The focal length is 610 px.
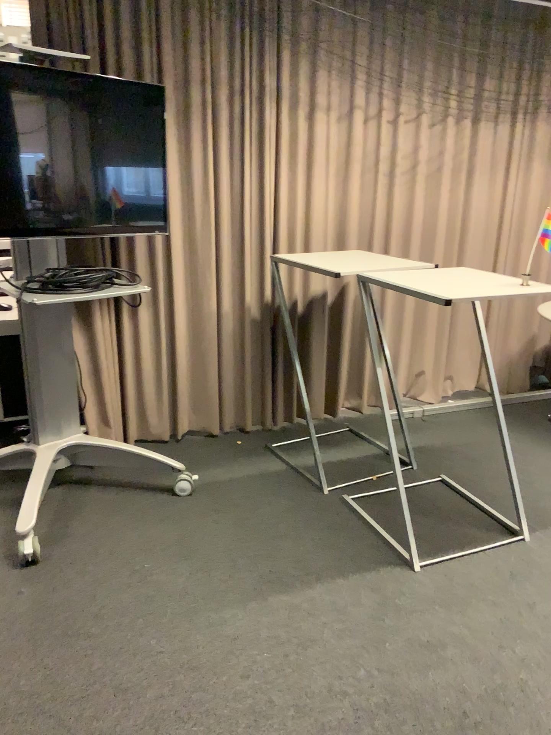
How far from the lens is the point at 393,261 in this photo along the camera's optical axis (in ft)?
8.77

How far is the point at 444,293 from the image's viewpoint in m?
2.33

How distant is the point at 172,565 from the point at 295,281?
180cm

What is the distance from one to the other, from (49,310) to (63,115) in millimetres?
809

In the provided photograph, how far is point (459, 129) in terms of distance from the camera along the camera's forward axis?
12.0 ft

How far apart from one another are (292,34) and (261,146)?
58cm

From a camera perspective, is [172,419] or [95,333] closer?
[95,333]

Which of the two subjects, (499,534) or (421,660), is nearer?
(421,660)

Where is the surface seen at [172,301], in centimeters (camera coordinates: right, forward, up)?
(-55, 330, 31)

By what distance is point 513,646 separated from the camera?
2047 mm

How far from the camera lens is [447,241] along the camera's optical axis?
3.85 metres

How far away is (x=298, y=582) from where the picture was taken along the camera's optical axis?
7.66 ft

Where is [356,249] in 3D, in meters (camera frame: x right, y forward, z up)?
(0.47, 3.54, 0.64)

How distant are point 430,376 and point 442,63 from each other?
1929mm

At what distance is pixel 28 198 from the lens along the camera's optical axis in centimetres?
244

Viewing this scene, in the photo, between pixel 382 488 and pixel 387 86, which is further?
pixel 387 86

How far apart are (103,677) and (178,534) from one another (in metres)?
0.80

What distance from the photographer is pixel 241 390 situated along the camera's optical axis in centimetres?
361

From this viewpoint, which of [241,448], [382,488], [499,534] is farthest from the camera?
[241,448]

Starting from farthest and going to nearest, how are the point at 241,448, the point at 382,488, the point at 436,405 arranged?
the point at 436,405 → the point at 241,448 → the point at 382,488

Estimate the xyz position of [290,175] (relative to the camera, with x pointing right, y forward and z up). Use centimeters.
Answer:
(9, 336, 101)

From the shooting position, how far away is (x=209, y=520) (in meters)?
2.76

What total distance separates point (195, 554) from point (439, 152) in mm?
2689
